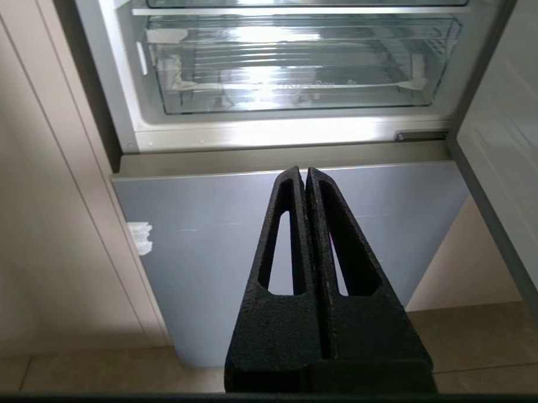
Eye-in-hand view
Is the width of the fridge drawer near x=237, y=63 above 300 millimetres? -> No
Length of the fridge drawer near x=237, y=63 (longest side) in mm? No need to be exact. -> The longest side of the fridge drawer near x=237, y=63 is approximately 444 millimetres.
How much distance separates the camera from the fridge drawer near x=237, y=63 in mm? No need to be exact. -> The range from the camera to the fridge drawer near x=237, y=63 is 566 millimetres.
